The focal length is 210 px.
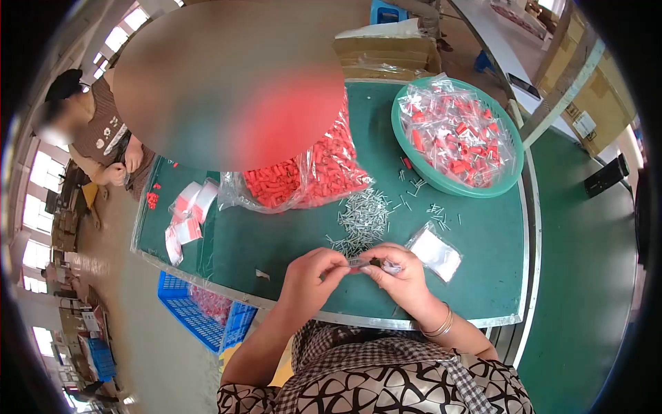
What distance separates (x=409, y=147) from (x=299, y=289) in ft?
0.881

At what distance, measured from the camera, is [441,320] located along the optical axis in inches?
10.57

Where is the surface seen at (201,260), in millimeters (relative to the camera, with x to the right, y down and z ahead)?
(-312, 106, 439)

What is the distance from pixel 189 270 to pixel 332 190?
1.326ft

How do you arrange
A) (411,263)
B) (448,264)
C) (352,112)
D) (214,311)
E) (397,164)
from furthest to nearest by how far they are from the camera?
1. (214,311)
2. (352,112)
3. (397,164)
4. (448,264)
5. (411,263)

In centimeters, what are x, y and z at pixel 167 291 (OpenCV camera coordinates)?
(-105.9, 48.8, 101.5)

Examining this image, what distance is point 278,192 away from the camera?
41.8 cm

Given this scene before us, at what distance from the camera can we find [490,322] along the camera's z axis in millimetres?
294

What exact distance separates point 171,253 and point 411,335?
0.614m

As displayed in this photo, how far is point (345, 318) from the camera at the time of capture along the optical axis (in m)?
0.355

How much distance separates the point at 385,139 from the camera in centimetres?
42.5

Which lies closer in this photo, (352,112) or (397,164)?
(397,164)

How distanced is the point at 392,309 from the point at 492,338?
14.31 inches

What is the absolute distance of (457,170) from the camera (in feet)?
0.952

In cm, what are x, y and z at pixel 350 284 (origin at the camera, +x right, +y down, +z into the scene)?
(3.7, 12.4, 37.2)

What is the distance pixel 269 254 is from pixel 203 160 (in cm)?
34.1

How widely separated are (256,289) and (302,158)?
27.4cm

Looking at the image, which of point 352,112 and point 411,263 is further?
point 352,112

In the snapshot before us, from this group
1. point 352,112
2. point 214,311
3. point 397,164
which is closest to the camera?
point 397,164

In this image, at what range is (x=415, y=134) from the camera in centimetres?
32.9

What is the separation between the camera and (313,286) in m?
0.255

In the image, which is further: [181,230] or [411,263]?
[181,230]

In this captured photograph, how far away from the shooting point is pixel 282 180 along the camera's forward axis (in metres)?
0.417
